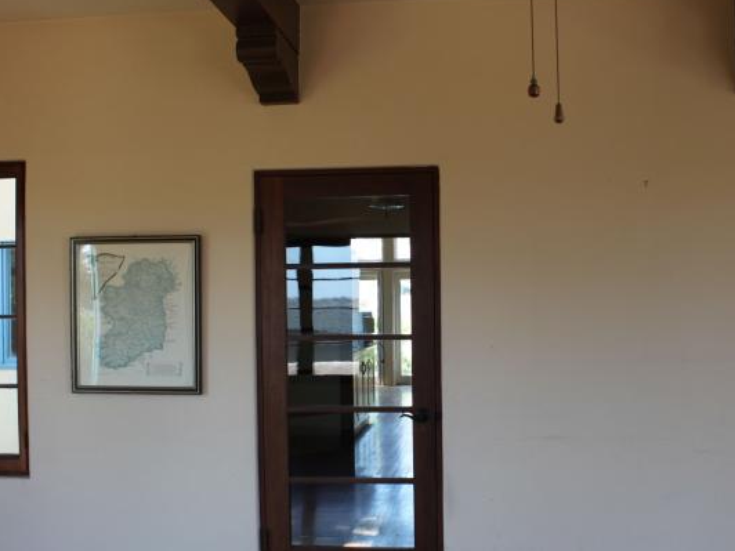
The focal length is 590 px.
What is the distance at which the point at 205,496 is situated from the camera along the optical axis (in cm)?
293

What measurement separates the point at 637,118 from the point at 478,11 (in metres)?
0.91

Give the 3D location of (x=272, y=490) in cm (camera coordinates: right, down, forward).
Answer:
(-46, 106, 290)

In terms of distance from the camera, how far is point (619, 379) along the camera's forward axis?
2693mm

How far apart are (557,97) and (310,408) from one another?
192 cm

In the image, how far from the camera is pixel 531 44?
9.23 feet

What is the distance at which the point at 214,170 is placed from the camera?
2998 millimetres

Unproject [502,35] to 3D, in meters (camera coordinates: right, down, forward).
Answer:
(0.65, -1.14, 2.84)

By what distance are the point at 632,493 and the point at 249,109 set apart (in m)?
2.60

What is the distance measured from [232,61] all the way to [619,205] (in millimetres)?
2005

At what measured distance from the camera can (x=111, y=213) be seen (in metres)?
3.07

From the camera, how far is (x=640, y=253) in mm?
2705

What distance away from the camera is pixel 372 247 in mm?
2904

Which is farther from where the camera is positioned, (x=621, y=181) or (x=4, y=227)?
(x=4, y=227)

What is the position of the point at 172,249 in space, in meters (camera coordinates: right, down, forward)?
(-0.95, -0.12, 2.99)

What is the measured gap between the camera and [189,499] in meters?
2.94

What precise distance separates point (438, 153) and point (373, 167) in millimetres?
320

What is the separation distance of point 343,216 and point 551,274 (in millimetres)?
1050

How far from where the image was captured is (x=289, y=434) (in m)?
2.91
